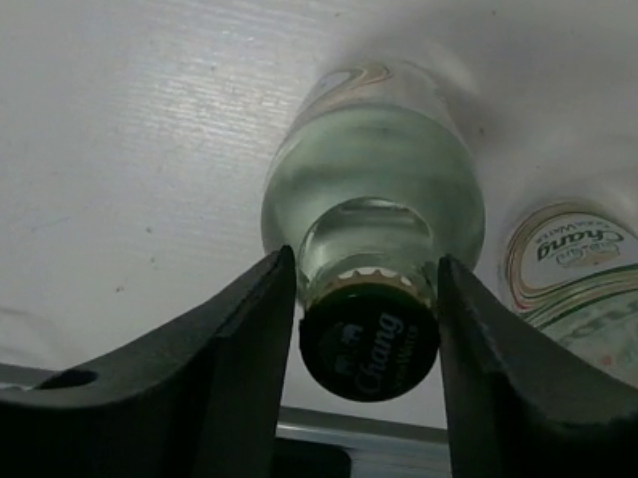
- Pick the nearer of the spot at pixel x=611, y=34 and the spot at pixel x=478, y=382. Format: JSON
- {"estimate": "spot at pixel x=478, y=382"}
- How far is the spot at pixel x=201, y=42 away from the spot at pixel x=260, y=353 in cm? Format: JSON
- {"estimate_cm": 18.7}
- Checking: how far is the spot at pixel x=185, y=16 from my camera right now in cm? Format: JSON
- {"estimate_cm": 26.1}
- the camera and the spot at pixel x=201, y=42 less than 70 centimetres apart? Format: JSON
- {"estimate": true}
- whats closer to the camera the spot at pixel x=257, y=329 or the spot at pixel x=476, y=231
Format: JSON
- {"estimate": "spot at pixel x=257, y=329"}
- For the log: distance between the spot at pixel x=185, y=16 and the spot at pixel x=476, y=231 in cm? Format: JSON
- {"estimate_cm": 16.4}
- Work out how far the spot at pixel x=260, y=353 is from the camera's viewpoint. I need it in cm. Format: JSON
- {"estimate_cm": 11.3}
